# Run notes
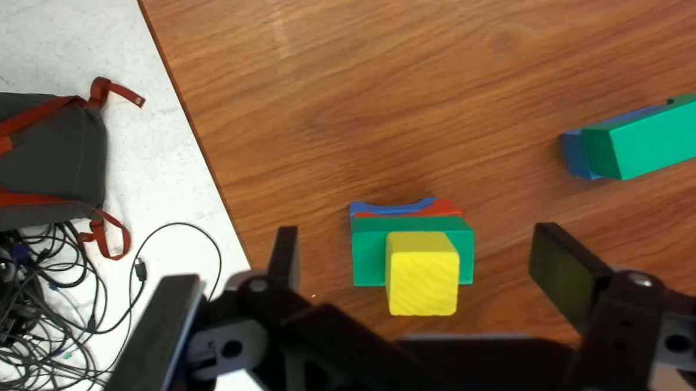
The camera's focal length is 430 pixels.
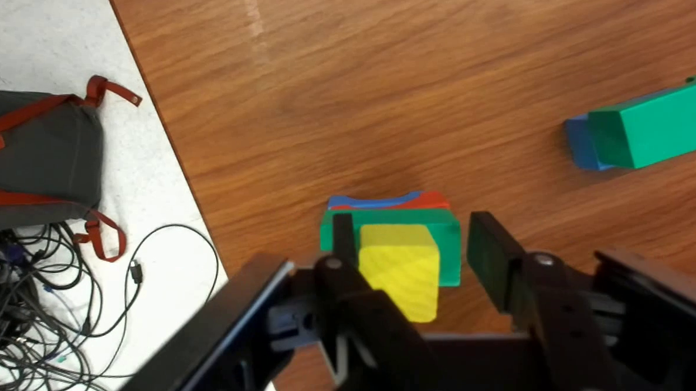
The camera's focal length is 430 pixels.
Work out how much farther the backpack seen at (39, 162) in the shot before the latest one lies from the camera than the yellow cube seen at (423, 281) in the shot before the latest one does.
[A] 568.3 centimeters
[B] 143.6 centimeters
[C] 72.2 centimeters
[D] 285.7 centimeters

C

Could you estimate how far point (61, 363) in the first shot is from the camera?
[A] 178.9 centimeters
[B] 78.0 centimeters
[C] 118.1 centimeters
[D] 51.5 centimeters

C

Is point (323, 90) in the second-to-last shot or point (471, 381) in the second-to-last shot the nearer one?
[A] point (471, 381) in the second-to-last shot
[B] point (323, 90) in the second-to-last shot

A

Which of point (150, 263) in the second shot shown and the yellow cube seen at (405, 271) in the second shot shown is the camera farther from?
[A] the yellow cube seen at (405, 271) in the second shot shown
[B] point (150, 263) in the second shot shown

B

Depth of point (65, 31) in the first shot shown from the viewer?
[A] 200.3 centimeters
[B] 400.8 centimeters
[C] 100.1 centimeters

C

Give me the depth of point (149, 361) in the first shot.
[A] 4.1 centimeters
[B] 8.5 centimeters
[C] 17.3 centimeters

B

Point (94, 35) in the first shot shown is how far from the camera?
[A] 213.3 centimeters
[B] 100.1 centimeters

B

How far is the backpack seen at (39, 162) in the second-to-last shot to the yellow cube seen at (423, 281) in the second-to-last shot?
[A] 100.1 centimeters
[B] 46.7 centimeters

A

